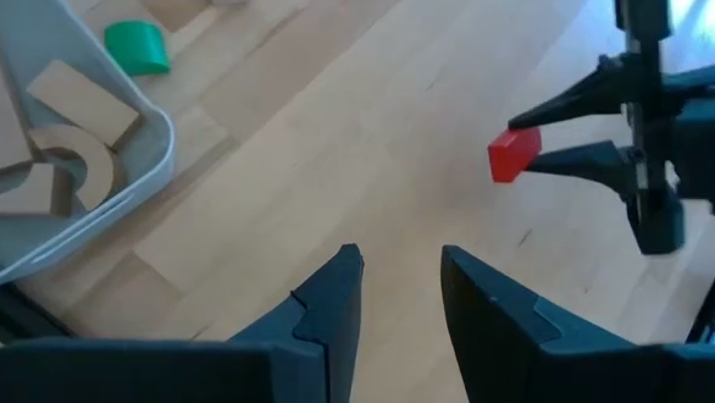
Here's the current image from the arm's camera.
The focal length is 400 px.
<question>Relative to the camera, is pixel (x=362, y=250) nearer than pixel (x=555, y=194)?</question>
<answer>yep</answer>
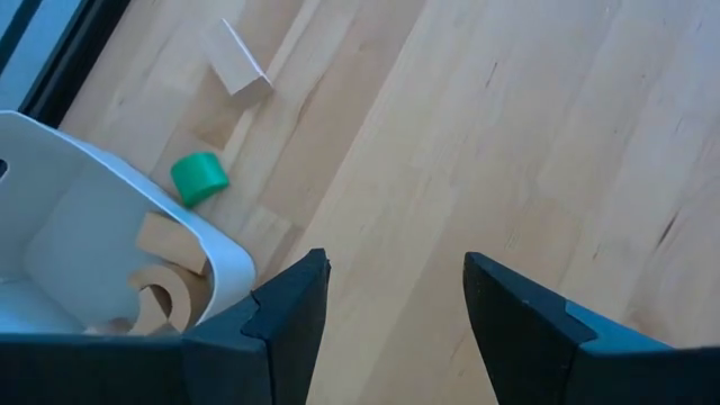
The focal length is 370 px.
<question>Relative to the camera, is pixel (x=110, y=39) nearer than pixel (x=26, y=165)?</question>
<answer>nope</answer>
